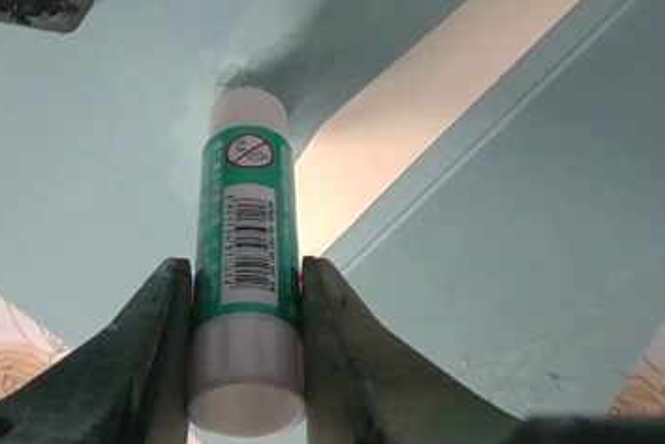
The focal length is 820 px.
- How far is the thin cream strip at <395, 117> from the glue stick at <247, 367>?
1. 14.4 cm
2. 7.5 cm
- 2.
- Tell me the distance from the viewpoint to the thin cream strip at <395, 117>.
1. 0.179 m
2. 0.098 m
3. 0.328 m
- 1.
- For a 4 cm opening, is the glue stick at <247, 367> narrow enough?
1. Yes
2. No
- 1.
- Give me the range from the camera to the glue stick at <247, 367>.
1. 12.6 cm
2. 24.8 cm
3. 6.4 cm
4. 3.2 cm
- 1.
